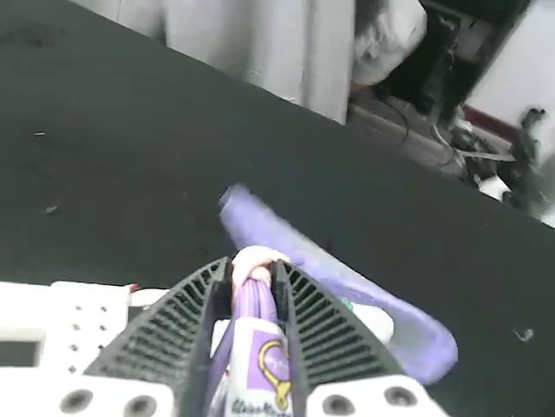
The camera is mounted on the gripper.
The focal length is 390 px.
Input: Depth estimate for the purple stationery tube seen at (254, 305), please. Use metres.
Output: 0.114
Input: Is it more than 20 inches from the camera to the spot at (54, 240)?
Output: No
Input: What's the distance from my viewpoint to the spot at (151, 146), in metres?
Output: 0.472
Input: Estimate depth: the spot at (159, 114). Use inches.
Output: 19.7
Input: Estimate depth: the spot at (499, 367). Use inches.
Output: 15.0
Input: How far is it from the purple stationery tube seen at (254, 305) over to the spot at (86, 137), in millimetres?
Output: 429
